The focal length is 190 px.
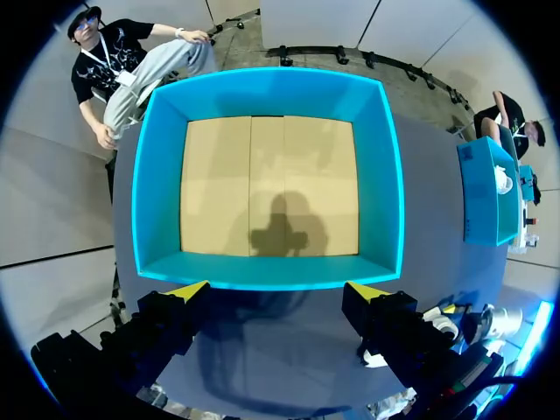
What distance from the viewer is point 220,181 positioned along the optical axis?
338 mm

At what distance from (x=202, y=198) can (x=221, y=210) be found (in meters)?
0.047

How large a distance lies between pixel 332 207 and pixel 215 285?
0.802 feet

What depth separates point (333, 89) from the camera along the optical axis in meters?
0.239

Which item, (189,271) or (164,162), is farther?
(164,162)

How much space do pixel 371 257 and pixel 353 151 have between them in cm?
21.0

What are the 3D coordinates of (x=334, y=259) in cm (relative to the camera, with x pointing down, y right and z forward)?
(8.0, 10.0, 31.2)

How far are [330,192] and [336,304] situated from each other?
0.233 metres

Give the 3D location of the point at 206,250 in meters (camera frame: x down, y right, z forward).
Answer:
(0.071, -0.139, 0.338)

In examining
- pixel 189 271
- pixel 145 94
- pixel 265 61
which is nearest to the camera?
pixel 189 271

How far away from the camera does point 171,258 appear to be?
28.0 cm

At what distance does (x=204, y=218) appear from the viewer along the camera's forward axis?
1.108ft

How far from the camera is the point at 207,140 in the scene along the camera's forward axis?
33.6cm

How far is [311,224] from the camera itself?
1.115ft

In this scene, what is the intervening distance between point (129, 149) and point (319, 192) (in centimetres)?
48.0

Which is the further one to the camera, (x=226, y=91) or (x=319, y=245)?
(x=319, y=245)

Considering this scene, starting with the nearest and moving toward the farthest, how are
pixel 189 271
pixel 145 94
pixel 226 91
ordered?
pixel 189 271 → pixel 226 91 → pixel 145 94

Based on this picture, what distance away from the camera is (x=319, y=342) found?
13.56 inches

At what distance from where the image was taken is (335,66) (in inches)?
44.31

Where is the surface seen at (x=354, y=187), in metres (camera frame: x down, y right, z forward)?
(-0.053, 0.150, 0.341)

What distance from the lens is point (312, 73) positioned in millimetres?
206

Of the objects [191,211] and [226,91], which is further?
[191,211]

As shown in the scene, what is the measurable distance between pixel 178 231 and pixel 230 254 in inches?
4.62
